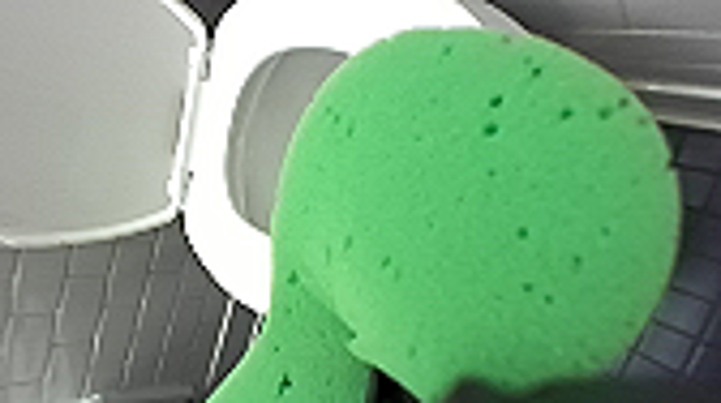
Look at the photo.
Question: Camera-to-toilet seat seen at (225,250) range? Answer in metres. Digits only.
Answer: 0.46

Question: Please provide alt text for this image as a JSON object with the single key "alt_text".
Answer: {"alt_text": "A green, foam-like object with a rounded end held in front of an open white toilet in a room with a tiled floor."}

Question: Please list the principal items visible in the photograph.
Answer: Toilet, green foam-like object, tiled floor

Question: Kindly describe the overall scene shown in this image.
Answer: The image shows a white toilet with its lid open, standing on a dark tiled floor. A bright green, sponge-like object with a rounded end and small dark pores fills much of the foreground and hides part of the toilet.

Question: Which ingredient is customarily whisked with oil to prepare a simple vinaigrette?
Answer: Vinegar

